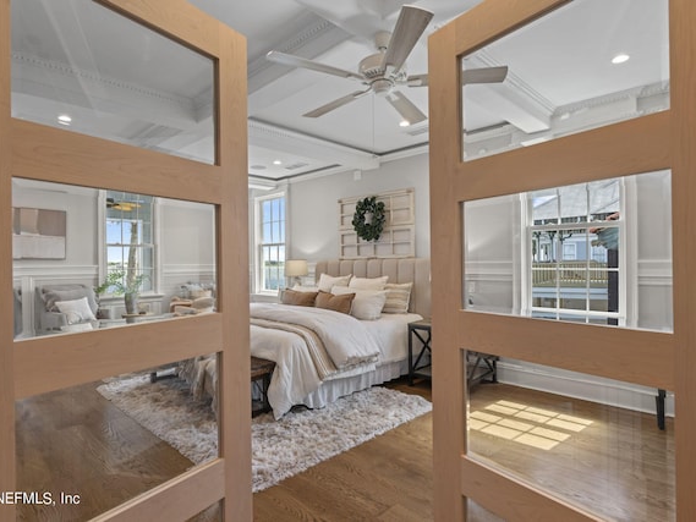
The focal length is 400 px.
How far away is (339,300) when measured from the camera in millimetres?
4565

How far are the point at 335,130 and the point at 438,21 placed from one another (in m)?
2.26

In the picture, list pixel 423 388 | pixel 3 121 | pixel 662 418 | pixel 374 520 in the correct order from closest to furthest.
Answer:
pixel 3 121
pixel 662 418
pixel 374 520
pixel 423 388

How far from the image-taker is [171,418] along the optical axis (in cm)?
100

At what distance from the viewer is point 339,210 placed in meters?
6.19

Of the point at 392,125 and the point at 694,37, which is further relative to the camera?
the point at 392,125

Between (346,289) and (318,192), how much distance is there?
201 cm

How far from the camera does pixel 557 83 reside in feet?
3.29

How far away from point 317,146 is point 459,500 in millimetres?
4287

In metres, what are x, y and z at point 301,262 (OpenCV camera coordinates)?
(-0.74, 0.02, 6.34)

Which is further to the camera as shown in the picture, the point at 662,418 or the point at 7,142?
the point at 662,418

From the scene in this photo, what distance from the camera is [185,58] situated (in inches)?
43.4

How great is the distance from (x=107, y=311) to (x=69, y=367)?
158 mm

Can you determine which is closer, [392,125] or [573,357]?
[573,357]

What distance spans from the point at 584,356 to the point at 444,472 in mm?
562

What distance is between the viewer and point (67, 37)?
0.85 metres

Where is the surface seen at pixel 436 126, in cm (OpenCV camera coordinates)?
(26, -40, 120)

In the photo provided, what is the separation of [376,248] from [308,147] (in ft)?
5.70

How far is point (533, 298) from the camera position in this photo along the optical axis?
3.45ft

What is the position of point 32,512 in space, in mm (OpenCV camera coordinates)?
(-639, 509, 794)

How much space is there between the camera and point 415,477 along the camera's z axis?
93.6 inches

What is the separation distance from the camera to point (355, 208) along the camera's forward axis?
5.97 meters

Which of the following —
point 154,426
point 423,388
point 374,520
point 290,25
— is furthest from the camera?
point 423,388
